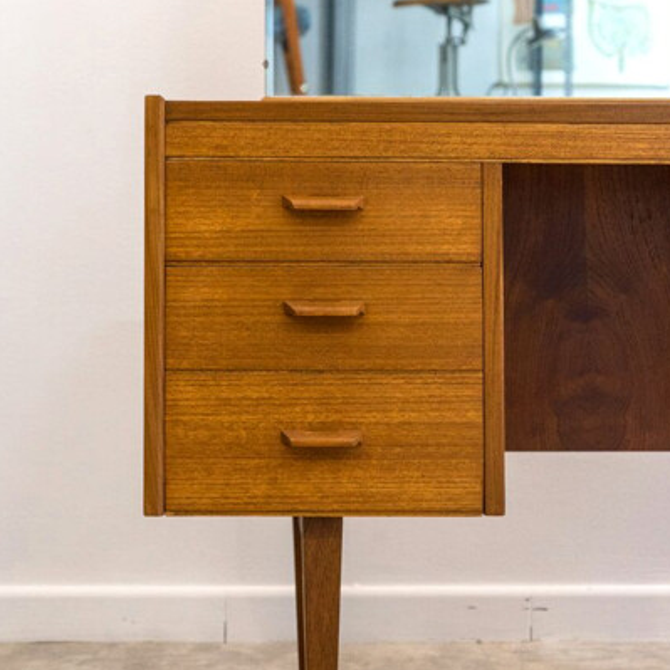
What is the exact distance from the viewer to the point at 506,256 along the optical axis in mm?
1623

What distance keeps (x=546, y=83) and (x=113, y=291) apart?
2.63 feet

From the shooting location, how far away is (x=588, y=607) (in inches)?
82.4

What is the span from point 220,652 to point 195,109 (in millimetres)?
1058

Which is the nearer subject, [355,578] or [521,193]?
[521,193]

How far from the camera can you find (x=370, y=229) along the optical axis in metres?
1.30

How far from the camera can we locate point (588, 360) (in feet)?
5.38

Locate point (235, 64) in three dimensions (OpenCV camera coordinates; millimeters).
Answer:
(-160, -438, 2064)

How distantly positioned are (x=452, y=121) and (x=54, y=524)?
3.73ft

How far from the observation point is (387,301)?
1301mm

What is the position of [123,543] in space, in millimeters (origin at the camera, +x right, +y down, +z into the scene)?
(-340, 334, 2119)

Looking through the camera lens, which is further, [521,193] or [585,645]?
[585,645]

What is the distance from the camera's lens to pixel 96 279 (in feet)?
6.90

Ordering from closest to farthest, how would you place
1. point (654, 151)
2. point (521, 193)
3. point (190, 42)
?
1. point (654, 151)
2. point (521, 193)
3. point (190, 42)

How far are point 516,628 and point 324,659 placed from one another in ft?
2.73

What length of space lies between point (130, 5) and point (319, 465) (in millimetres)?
1066

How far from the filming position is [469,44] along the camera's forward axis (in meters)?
1.72

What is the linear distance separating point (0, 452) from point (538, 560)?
89 centimetres

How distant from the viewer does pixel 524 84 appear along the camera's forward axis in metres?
1.71

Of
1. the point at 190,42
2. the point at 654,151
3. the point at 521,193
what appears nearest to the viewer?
the point at 654,151

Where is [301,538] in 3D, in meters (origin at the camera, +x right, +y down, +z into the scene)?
(-0.04, 0.23, 1.51)

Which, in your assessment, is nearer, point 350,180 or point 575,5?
point 350,180

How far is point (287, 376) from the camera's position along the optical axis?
4.26 ft
